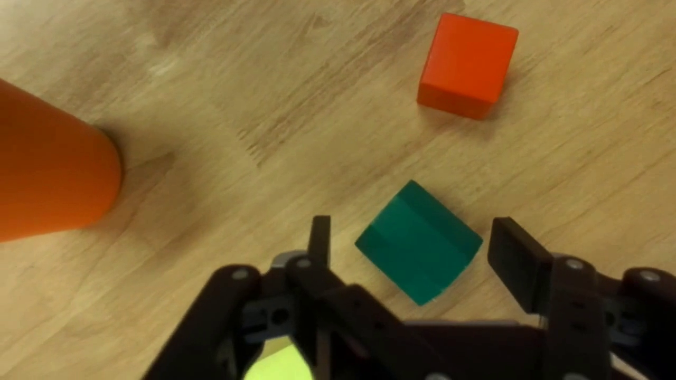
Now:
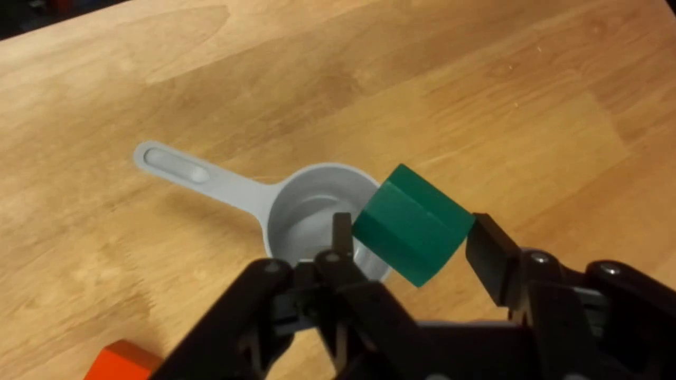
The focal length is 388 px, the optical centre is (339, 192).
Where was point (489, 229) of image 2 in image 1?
on the gripper
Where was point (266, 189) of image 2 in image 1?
out of view
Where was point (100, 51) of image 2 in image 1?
out of view
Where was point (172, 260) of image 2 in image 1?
out of view
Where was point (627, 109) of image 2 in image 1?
out of view
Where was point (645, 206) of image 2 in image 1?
out of view
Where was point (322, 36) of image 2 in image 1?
out of view
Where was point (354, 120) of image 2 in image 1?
out of view
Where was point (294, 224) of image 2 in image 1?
out of view
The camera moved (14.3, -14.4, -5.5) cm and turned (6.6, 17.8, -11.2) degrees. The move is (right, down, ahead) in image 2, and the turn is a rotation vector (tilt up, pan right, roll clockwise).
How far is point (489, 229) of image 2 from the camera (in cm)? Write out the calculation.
Same point in image 1: it moves with the camera, so can't triangulate
Depth by eye ≈ 14.6 cm
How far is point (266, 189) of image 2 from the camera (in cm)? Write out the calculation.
Same point in image 1: out of view, so can't triangulate
Depth by eye ≈ 23.7 cm
